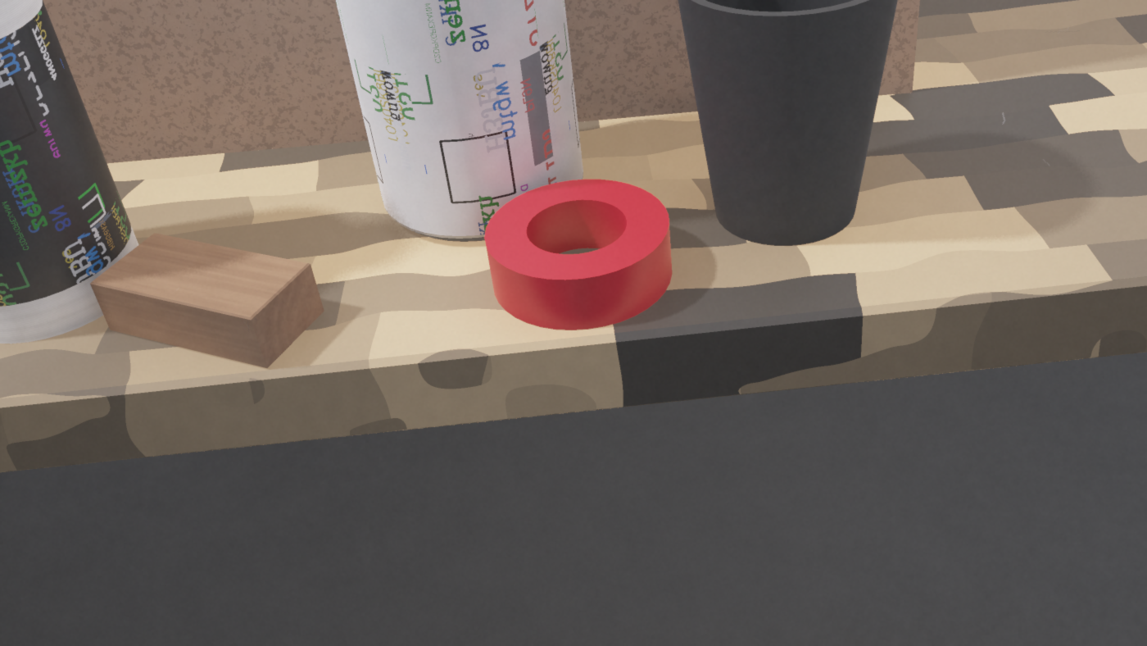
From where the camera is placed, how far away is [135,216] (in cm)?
43.7

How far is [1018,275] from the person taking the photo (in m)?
0.351

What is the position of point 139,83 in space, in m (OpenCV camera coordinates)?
(-0.171, -0.095, 0.453)

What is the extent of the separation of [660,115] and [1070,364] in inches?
37.91

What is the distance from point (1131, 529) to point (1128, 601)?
0.087 m

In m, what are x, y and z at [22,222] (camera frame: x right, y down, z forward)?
(-0.170, -0.031, 0.354)

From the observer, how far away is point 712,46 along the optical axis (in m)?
0.337

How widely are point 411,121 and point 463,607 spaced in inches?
30.96

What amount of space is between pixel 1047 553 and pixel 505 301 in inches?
34.08

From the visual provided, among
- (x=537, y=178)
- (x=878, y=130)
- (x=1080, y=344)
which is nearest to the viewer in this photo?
(x=1080, y=344)

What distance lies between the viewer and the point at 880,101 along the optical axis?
1.474ft

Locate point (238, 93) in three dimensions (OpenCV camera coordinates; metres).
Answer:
(-0.133, -0.091, 0.455)

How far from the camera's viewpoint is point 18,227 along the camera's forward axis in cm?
35.4

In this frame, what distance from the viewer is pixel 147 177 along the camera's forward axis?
46.1 cm

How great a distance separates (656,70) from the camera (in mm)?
448

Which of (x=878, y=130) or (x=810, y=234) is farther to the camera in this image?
(x=878, y=130)

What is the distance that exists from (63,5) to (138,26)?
28 millimetres

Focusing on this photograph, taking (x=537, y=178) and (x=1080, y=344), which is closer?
(x=1080, y=344)

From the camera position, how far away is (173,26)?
43.9cm

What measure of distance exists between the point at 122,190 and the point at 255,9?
9.0 cm

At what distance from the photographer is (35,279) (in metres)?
0.365

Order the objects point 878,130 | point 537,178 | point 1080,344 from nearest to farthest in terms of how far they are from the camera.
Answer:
point 1080,344
point 537,178
point 878,130
